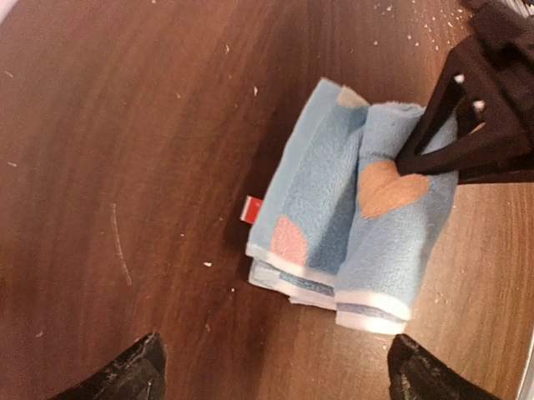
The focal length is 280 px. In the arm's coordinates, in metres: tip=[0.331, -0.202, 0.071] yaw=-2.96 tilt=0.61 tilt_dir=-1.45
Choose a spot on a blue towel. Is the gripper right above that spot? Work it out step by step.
Blue towel: pixel (345, 231)
Going straight down, the gripper lands at: (271, 317)
Gap right in the picture ~ 0.039 m
Gap up in the picture ~ 0.051 m
Picture right, in the arm's axes = (cos(yaw), sin(yaw)) = (cos(-2.96), sin(-2.96)) = (-0.984, -0.181)
Picture up, in the arm's axes = (-sin(yaw), cos(yaw)) = (0.181, -0.984)
Move = gap right * picture right + gap up * picture up = 0.039 * (-0.984, -0.181) + 0.051 * (0.181, -0.984) = (-0.029, -0.057) m
Goal = tip + move = (0.331, -0.202) + (-0.029, -0.057) = (0.302, -0.259) m
Distance to move = sqrt((-0.029)**2 + (-0.057)**2) = 0.064 m
Lined up (within 0.02 m)? 0.064 >= 0.02, so no
